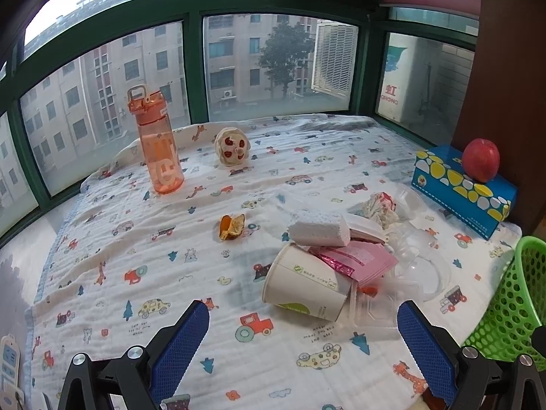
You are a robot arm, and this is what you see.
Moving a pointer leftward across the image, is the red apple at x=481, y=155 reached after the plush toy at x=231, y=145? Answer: no
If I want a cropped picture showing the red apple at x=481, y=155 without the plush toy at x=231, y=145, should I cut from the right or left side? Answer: left
